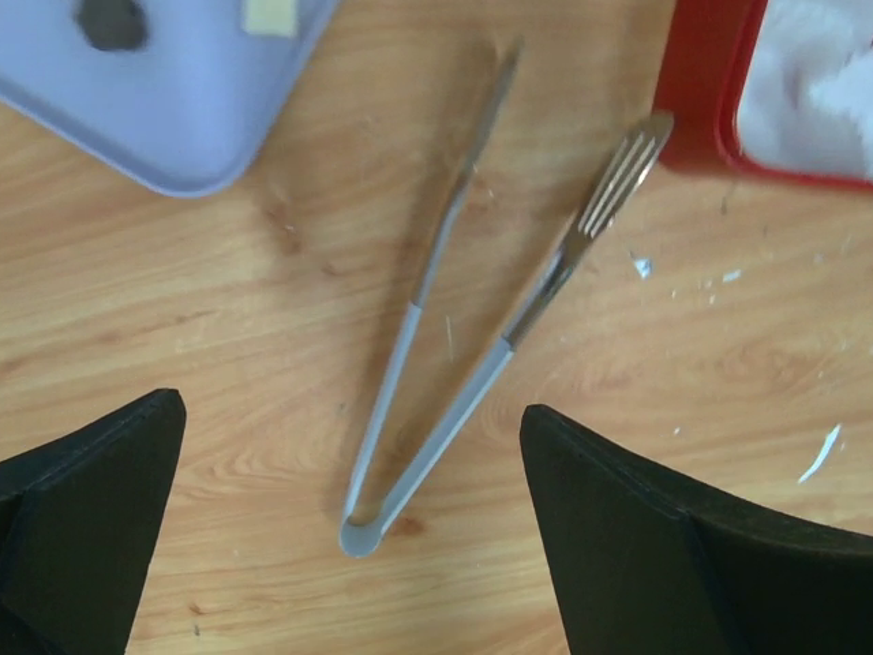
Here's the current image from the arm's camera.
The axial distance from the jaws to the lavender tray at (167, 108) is 15.8 centimetres.
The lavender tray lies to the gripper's left.
